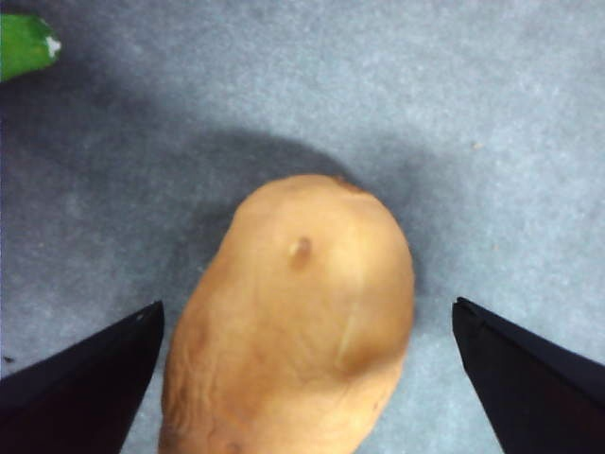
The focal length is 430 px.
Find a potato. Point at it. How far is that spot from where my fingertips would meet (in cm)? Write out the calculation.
Where the fingertips would meet: at (309, 314), depth ≈ 13.3 cm
Potato: at (297, 313), depth ≈ 9.5 cm
Forward = object depth - fingertip depth = 9.5 - 13.3 = -3.8 cm
Right of the fingertips ≈ -0.3 cm
Down from the fingertips ≈ -0.8 cm
Total distance = √(forward² + right² + down²) = √((-3.8)² + (-0.3)² + (-0.8)²) = 3.9 cm
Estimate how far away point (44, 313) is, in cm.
15.2
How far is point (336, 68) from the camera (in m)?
0.13
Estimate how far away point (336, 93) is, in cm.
13.2
